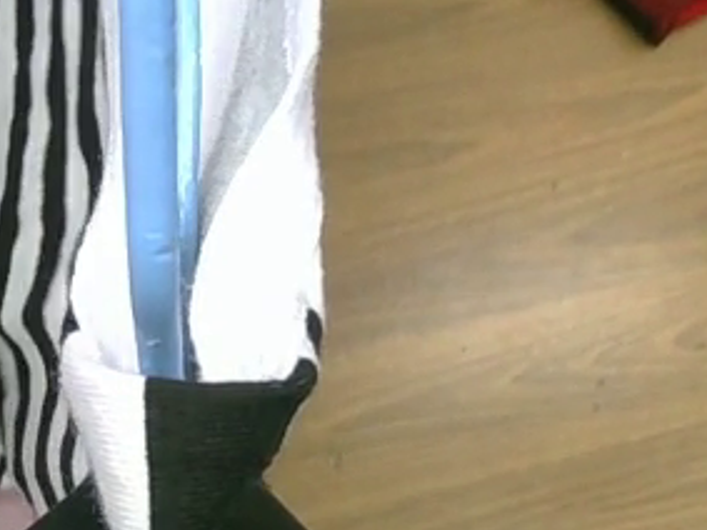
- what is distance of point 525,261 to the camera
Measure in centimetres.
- 54 centimetres
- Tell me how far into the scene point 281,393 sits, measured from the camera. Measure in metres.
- 0.09 metres
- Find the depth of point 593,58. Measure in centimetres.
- 57 centimetres
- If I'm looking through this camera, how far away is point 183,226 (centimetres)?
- 10 centimetres
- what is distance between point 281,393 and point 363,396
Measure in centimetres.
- 42 centimetres
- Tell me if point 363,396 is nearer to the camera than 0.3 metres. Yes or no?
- No
